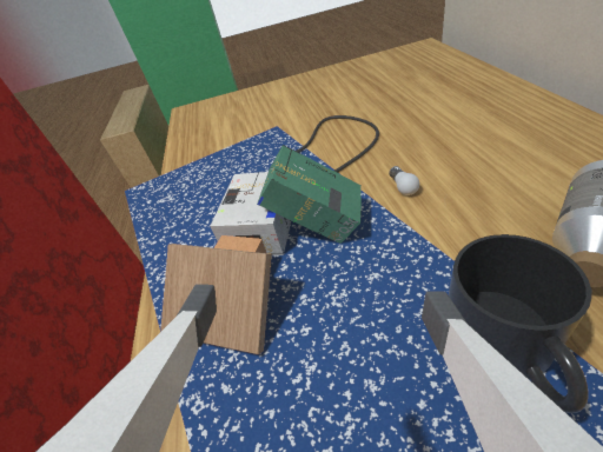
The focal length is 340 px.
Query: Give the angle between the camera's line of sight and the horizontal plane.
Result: Approximately 42 deg
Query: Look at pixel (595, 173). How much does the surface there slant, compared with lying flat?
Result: Approximately 32 deg
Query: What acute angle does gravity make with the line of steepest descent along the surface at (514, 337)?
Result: Approximately 0 deg
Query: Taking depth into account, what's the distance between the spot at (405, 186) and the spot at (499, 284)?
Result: Approximately 0.165 m
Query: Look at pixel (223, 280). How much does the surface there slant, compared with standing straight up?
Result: Approximately 46 deg
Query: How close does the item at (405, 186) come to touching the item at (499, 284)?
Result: Approximately 0.151 m
